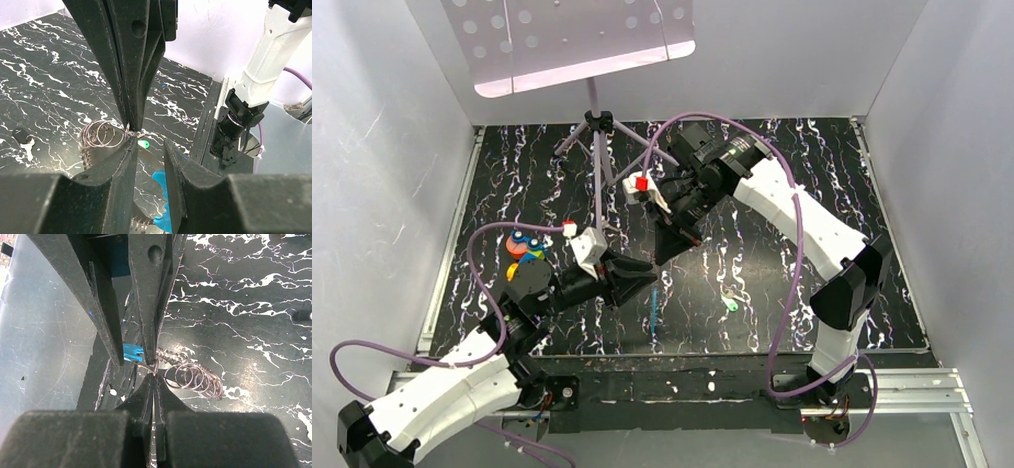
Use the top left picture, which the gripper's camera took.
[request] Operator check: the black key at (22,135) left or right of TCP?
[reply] left
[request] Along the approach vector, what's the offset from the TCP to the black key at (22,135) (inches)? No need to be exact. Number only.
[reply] 6
